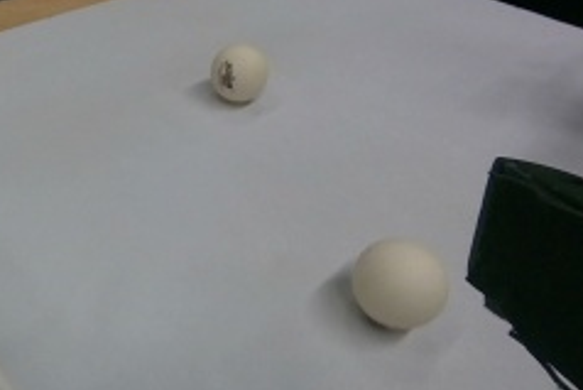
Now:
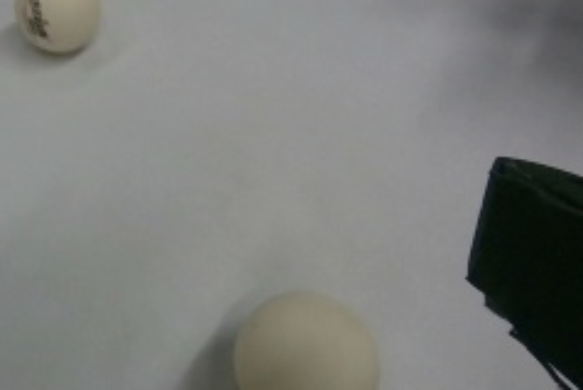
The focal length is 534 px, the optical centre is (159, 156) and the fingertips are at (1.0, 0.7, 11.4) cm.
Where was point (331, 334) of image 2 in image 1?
[414, 255]
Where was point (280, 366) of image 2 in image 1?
[377, 271]
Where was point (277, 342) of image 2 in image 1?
[379, 256]
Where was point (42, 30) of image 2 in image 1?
[230, 83]
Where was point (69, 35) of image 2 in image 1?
[246, 90]
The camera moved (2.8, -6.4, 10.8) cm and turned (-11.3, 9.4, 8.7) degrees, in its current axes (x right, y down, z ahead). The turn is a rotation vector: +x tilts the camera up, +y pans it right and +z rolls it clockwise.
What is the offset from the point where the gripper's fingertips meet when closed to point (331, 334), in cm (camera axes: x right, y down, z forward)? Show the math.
Same point in image 1: (414, 255)
Lens distortion: small
Corrected for the turn = (414, 255) rotated by (11.3, -9.4, -8.7) degrees = (315, 116)
Shift in y = 116 - 334 = -218 px
Pixels from centre = 116 - 156 = -40 px
Depth = (focal length * move down - pixels from centre * move ahead) / shift = (534 * (-6.4) - (-40) * 10.8) / (-218) = (-3417.6 - (-432)) / (-218) = -2985.6 / (-218) = 13.7 cm
Right of the camera = (x - centre x) * depth / focal length = (331 - 159) * 13.7 / 534 = 4.4 cm
Down from the camera = (y - centre y) * depth / focal length = (334 - 156) * 13.7 / 534 = 4.6 cm
From the fingertips = (right, down, depth) - fingertips = (4.4, 4.6, 13.7) - (1.0, 0.7, 11.4) = (3.4, 3.9, 2.3) cm
Between the fingers? no
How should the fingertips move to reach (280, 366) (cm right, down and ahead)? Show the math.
Same point in image 1: (377, 271)
Lens distortion: small
Corrected for the turn = (377, 271) rotated by (11.3, -9.4, -8.7) degrees = (284, 136)
Shift in y = 136 - 366 = -230 px
Pixels from centre = 136 - 156 = -20 px
Depth = (focal length * move down - pixels from centre * move ahead) / shift = (534 * (-6.4) - (-20) * 10.8) / (-230) = (-3417.6 - (-216)) / (-230) = -3201.6 / (-230) = 13.9 cm
Right of the camera = (x - centre x) * depth / focal length = (280 - 159) * 13.9 / 534 = 3.1 cm
Down from the camera = (y - centre y) * depth / focal length = (366 - 156) * 13.9 / 534 = 5.5 cm
From the fingertips = (right, down, depth) - fingertips = (3.1, 5.5, 13.9) - (1.0, 0.7, 11.4) = (2.1, 4.8, 2.5) cm
Between the fingers? no
